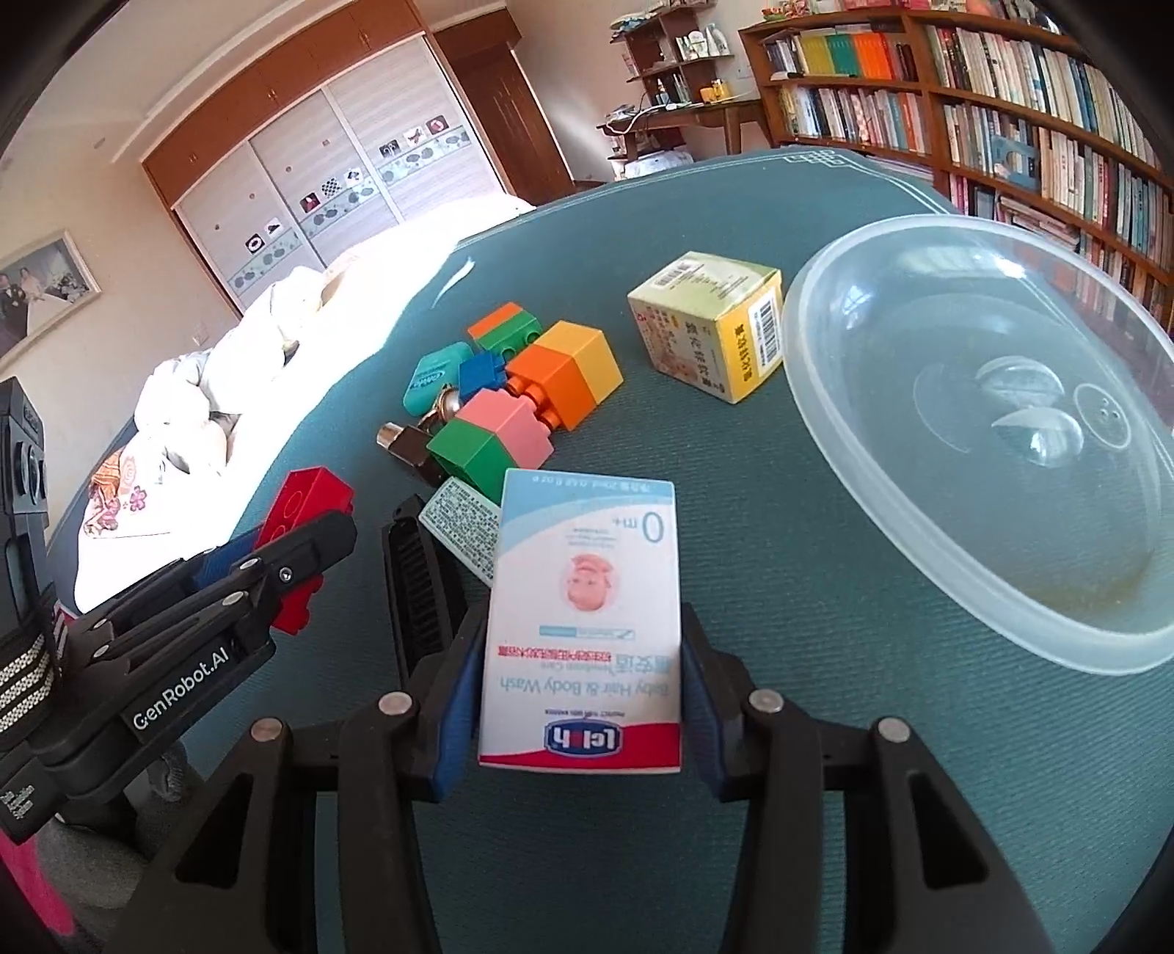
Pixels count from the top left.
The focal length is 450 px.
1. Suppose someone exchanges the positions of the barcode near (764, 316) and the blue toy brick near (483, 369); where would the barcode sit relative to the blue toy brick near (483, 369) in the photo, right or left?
left
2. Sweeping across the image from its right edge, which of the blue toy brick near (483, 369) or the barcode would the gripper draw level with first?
the barcode
